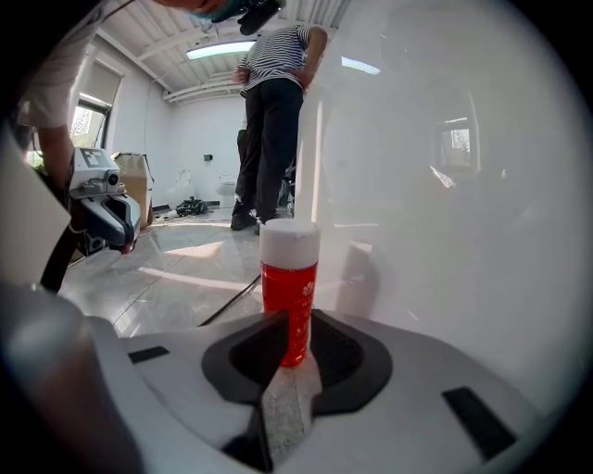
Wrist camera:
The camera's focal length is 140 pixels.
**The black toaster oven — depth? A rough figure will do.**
Can't see any black toaster oven.

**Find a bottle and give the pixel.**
column 290, row 287

